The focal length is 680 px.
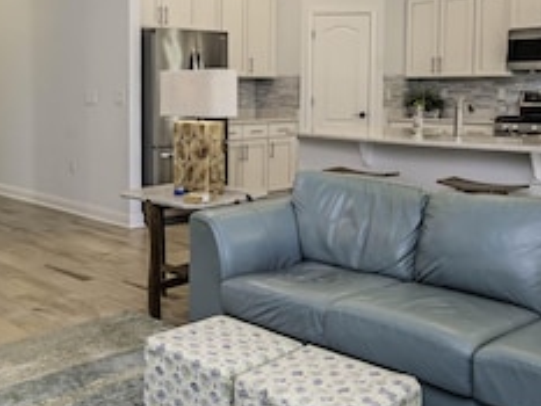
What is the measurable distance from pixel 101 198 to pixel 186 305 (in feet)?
8.23

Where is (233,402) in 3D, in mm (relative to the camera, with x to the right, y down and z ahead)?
(-131, 600, 2163)

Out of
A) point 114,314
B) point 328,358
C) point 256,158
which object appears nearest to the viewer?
point 328,358

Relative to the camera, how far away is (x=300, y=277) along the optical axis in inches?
123

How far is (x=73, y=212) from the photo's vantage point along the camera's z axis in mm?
6416

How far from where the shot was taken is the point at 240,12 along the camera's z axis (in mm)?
7021

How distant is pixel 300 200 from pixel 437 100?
16.8 feet

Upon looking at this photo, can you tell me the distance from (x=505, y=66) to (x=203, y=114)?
15.6 ft

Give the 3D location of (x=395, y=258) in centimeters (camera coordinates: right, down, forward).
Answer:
(51, 23, 318)

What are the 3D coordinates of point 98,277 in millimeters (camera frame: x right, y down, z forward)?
(-1152, 490, 4455)

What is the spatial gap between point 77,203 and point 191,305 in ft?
11.3

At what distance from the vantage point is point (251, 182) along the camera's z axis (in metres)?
7.08

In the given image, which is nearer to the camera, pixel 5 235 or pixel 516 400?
pixel 516 400

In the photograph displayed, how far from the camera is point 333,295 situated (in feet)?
9.35

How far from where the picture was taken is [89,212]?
6.28 m

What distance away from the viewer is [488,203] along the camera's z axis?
3.04 metres

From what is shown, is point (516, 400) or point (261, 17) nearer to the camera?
point (516, 400)

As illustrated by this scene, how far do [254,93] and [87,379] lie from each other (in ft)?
17.3

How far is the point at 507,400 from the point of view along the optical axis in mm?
2382

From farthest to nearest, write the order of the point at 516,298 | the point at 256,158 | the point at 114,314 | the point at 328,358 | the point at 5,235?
the point at 256,158 > the point at 5,235 > the point at 114,314 > the point at 516,298 > the point at 328,358

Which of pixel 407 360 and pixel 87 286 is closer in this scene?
pixel 407 360

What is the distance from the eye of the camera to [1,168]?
7.30 meters

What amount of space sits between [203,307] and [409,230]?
982 millimetres
